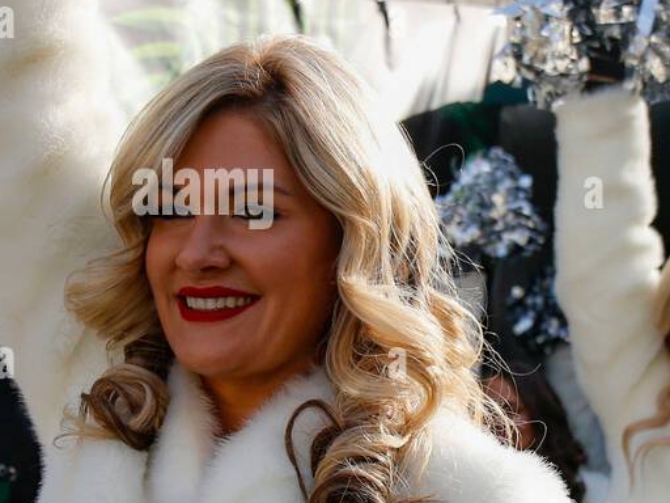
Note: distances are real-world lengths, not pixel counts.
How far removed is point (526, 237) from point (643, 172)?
4.36 ft

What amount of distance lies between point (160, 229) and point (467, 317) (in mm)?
401

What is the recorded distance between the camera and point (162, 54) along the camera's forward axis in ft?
16.4

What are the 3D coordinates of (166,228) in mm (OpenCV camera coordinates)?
(-195, -27, 1937)

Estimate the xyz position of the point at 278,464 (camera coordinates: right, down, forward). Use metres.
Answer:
(-0.06, 0.24, 1.89)

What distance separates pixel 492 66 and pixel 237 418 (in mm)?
4105

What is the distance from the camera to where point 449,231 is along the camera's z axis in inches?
206

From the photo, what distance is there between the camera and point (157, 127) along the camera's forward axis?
76.8 inches

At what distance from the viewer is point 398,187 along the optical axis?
6.48ft

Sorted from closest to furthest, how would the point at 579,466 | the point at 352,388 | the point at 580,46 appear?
the point at 352,388 → the point at 580,46 → the point at 579,466

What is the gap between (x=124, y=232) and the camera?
6.53 ft

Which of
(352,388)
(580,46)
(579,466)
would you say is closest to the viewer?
(352,388)

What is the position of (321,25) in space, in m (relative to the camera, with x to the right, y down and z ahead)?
(-0.05, -0.75, 5.58)

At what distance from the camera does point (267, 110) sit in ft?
6.40

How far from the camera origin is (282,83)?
6.42 feet

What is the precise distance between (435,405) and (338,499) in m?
0.17

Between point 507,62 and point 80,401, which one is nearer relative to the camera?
point 80,401

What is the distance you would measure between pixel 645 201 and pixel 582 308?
0.30m

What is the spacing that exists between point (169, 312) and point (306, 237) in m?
0.18

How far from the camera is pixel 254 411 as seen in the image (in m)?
1.98

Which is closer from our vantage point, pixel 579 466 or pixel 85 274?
pixel 85 274

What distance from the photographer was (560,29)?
13.0 feet

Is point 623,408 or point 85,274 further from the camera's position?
point 623,408
